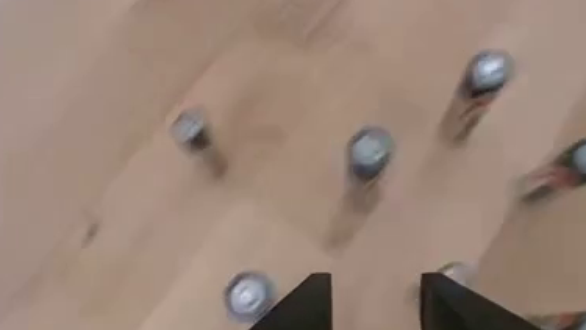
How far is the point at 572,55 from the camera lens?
0.23 m

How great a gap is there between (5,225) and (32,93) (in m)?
0.06

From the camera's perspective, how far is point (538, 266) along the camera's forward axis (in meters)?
0.20

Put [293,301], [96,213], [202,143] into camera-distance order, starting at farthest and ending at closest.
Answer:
[96,213], [202,143], [293,301]

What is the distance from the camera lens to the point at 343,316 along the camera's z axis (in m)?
0.19

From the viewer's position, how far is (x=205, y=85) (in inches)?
8.91

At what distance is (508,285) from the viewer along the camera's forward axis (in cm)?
19.4

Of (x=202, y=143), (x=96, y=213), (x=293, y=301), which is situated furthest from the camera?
(x=96, y=213)

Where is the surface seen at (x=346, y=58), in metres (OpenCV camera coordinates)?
(0.024, -0.047, 0.228)

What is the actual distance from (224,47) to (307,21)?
0.128 feet

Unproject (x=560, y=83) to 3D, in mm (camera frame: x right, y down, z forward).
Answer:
(120, -36, 221)

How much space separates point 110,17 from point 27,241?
4.08 inches

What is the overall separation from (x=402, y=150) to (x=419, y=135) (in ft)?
0.04

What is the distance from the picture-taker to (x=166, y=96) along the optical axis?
225 millimetres

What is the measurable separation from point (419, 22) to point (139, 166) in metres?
0.14

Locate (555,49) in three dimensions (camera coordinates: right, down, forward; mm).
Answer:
(120, -53, 227)

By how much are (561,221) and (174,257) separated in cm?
16.0

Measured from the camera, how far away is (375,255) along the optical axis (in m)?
0.20

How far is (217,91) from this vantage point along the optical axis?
8.87 inches

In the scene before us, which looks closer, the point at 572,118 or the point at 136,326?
the point at 136,326

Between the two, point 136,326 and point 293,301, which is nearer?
point 293,301

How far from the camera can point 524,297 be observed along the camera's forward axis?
19.2 centimetres

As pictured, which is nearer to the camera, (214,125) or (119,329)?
(119,329)
